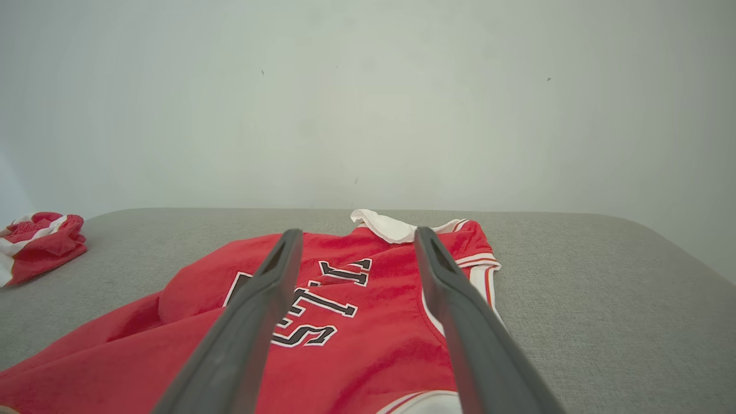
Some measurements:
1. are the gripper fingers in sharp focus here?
No, they look soft and blurry.
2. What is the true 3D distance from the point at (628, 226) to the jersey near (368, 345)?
45.0 centimetres
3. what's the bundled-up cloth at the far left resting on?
the grey surface
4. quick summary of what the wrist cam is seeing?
A gripper's two dark fingers are over a red garment with black and white lettering on a grey surface, with another bundled cloth at the left and a pale wall behind.
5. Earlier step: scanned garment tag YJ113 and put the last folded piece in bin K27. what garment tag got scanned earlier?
YJ113
